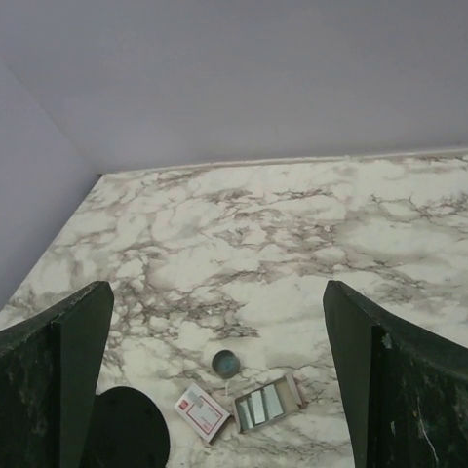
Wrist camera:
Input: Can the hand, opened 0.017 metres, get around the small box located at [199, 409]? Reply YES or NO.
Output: NO
